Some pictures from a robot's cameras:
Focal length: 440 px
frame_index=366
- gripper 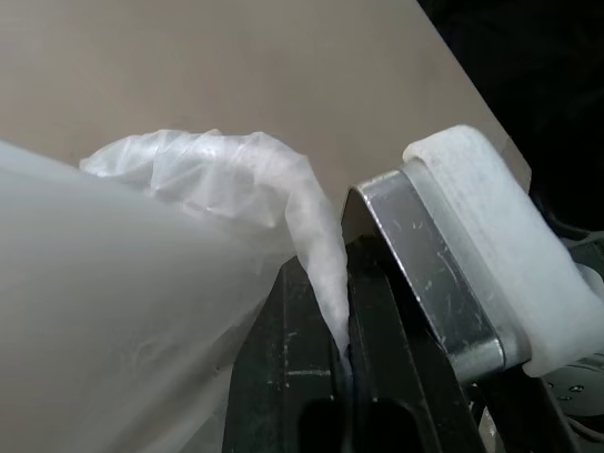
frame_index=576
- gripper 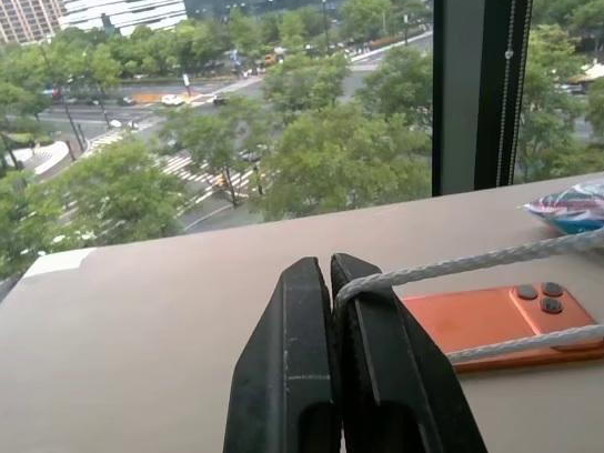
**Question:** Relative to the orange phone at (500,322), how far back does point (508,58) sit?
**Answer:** 44 cm.

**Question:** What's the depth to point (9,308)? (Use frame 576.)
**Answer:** 50 cm.

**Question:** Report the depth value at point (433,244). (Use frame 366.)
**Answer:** 7 cm.

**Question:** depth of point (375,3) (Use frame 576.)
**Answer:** 102 cm.

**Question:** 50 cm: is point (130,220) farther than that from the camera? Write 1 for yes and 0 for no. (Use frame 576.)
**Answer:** 1

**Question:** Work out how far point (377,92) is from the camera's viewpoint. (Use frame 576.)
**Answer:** 113 cm.

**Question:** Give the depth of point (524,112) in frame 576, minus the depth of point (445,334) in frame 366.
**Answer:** 92 cm.

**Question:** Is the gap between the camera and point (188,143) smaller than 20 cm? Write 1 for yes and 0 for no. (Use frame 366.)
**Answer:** 1

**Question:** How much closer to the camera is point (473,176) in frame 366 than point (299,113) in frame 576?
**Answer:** 106 cm.

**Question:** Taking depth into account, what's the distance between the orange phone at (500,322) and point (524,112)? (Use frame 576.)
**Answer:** 80 cm.

